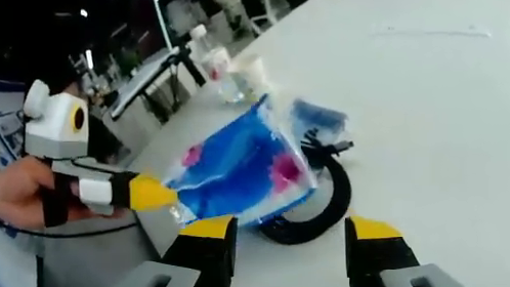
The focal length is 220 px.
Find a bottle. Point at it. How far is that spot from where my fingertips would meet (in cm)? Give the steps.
Where the fingertips would meet: pixel (302, 203), depth: about 12.8 cm
Bottle: pixel (212, 56), depth: about 39.2 cm
Forward = object depth - fingertip depth = 39.2 - 12.8 = 26.4 cm
Right of the fingertips: about -15.0 cm
Down from the fingertips: about -16.6 cm
Distance = sqrt(forward^2 + right^2 + down^2) = sqrt(26.4^2 + (-15.0)^2 + (-16.6)^2) = 34.6 cm
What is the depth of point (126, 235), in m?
0.255
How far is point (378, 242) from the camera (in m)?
0.071
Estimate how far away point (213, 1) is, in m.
3.725
